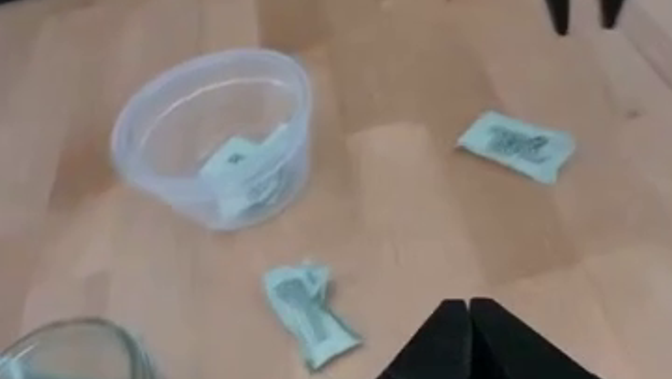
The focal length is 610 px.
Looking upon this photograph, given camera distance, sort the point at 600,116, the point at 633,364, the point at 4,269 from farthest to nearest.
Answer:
the point at 4,269 → the point at 600,116 → the point at 633,364

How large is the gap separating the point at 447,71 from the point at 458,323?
31.2 cm

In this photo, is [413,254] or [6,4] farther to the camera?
[6,4]

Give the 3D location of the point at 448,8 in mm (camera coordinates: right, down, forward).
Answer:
(82, -129, 433)

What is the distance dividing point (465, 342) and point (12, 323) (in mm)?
305

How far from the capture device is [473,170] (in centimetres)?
32.1

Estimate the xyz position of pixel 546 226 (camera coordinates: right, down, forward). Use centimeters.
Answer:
(10.3, 1.8, 28.6)

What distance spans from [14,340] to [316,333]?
159 millimetres

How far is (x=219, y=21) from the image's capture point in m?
0.49

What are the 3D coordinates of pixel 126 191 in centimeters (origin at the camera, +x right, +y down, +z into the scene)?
(-12.3, 0.2, 37.3)

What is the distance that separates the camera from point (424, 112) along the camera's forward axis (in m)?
0.36

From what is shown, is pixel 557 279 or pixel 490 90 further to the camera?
pixel 490 90

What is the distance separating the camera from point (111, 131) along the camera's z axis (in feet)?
1.37

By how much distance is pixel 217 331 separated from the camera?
0.29 meters

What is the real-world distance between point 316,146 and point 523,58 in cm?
14.2

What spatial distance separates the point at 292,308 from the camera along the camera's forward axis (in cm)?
28.1

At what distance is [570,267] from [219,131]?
8.48 inches

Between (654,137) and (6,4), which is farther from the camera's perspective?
(6,4)

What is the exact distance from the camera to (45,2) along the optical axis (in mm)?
574

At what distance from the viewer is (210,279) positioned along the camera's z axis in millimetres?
312

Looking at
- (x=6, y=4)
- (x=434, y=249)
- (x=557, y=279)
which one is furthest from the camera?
(x=6, y=4)

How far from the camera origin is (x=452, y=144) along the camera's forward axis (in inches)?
13.30

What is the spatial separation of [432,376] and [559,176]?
10.10 inches
